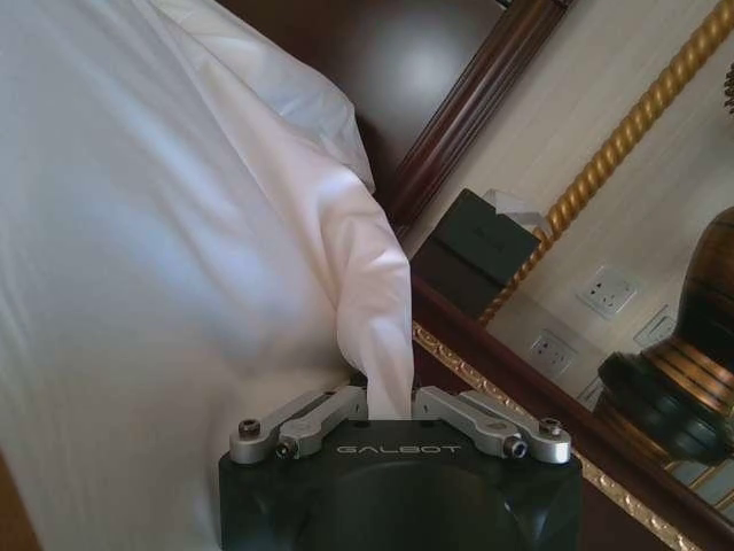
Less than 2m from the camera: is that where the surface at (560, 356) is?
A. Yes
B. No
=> A
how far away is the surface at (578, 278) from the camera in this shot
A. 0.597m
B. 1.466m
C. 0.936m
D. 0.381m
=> C
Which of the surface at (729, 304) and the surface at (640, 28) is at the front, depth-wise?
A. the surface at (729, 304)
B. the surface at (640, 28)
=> A
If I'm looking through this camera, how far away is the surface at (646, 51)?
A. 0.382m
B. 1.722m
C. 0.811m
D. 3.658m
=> C
